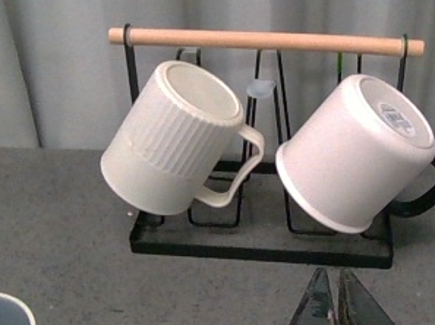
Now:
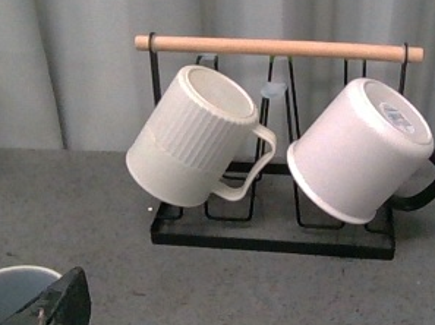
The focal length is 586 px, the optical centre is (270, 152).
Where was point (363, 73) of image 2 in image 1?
[359, 68]
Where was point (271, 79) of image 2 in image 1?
[258, 75]
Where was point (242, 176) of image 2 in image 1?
[229, 177]
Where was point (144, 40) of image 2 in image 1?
[118, 33]
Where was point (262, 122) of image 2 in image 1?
[249, 122]
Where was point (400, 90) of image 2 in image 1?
[399, 85]
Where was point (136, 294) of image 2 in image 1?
[114, 311]
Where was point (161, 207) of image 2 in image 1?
[141, 213]
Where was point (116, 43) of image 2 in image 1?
[91, 35]
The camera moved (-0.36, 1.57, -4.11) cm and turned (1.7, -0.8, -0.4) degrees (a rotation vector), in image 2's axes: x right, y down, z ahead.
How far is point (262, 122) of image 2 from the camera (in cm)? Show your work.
In image 1: (249, 122)
Lens distortion: small
With the camera's turn undone = (249, 122) rotated by (-1.7, 0.8, 0.4) degrees = (257, 139)
Parallax in y = 139 − 122 = 17 px
Pixels from centre = 139 − 152 = -13 px
Depth = (focal length × move down − pixels from centre × move ahead) ÷ parallax = (586 × 1.57 − (-13) × (-4.11)) ÷ 17 = (920.02 − 53.43) ÷ 17 = 866.59 ÷ 17 = 51.0 cm
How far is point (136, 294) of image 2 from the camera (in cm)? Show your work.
In image 1: (114, 311)
Lens distortion: small
With the camera's turn undone = (114, 311) rotated by (-1.7, 0.8, 0.4) degrees = (120, 328)
Parallax in y = 328 − 294 = 34 px
Pixels from centre = 328 − 152 = 176 px
Depth = (focal length × move down − pixels from centre × move ahead) ÷ parallax = (586 × 1.57 − 176 × (-4.11)) ÷ 34 = (920.02 − (-723.36)) ÷ 34 = 1643.38 ÷ 34 = 48.3 cm
